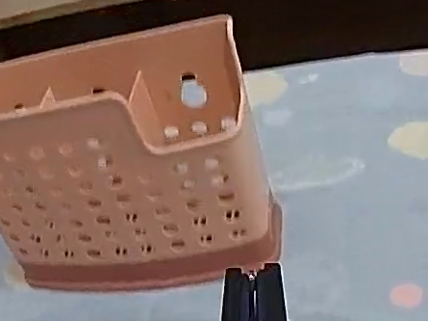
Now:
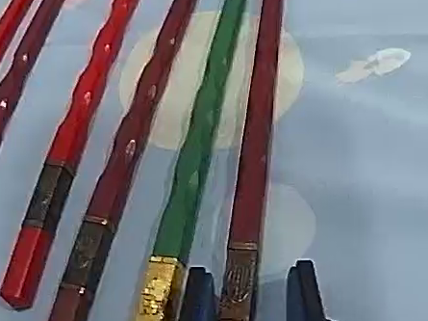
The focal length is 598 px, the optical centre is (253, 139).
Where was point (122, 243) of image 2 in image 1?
out of view
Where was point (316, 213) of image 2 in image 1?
out of view
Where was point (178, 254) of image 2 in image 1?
out of view
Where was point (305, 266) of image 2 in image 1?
out of view
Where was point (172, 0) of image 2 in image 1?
out of view
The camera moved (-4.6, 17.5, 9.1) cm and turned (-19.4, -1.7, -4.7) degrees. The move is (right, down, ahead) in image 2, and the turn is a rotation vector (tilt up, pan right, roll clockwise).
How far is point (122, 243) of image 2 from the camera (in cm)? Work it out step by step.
Match in image 1: out of view, so can't triangulate
Depth by eye ≈ 14.5 cm
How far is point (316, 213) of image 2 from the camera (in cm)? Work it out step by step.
Match in image 1: out of view, so can't triangulate
Depth by eye ≈ 14.0 cm
